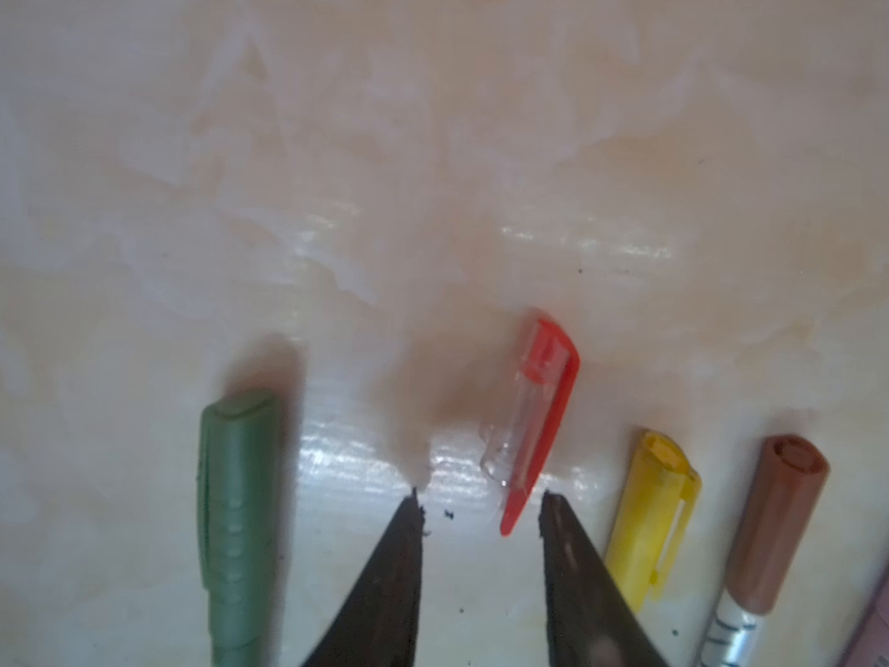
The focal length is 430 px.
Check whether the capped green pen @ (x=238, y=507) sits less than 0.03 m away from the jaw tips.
no

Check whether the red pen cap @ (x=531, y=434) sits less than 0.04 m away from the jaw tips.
yes

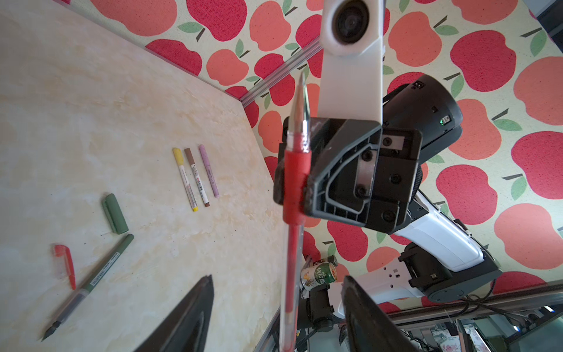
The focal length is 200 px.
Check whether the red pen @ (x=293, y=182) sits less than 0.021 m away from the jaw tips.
no

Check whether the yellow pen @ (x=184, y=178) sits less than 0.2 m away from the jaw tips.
no

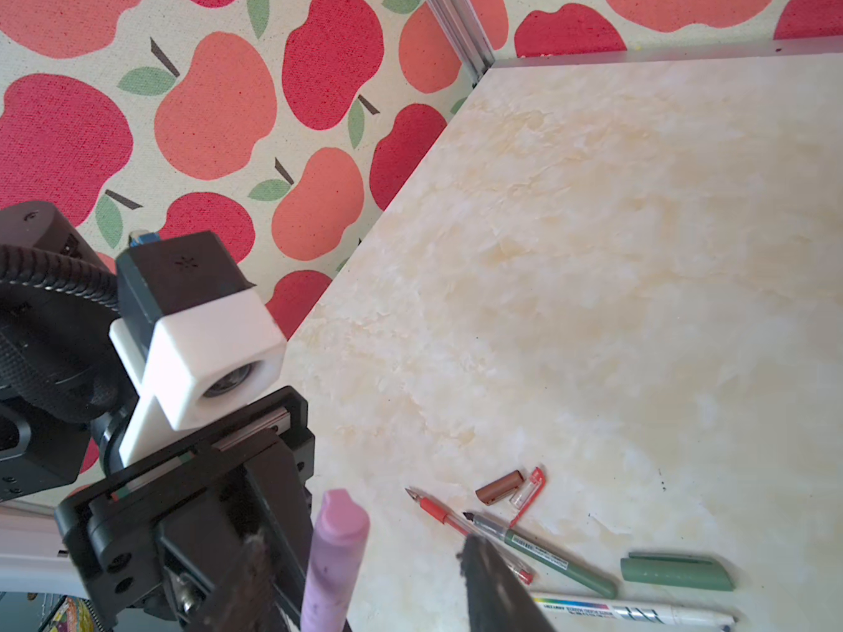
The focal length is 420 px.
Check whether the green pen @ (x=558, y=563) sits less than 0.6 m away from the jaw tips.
yes

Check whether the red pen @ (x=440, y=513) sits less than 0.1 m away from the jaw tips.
no

